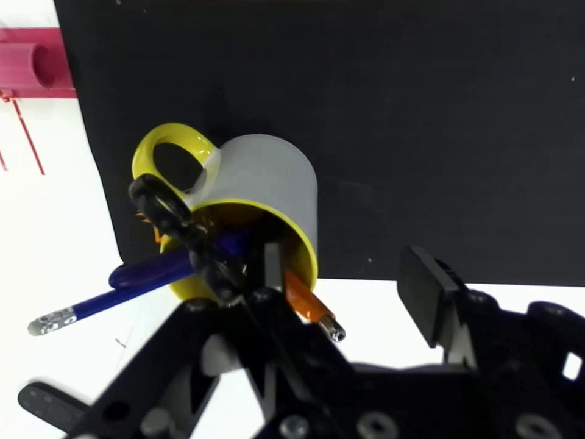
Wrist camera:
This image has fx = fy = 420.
If I'm looking through this camera, how far away is point x=208, y=147?
Answer: 0.265m
Point x=564, y=158 — depth?
Answer: 0.278m
Estimate the camera's range to point x=221, y=38.
Answer: 0.251m
Checking: how far is point x=187, y=182 from my camera right now?
Answer: 0.297m
How far away from the viewer does point x=104, y=416 sit?
Answer: 0.079m
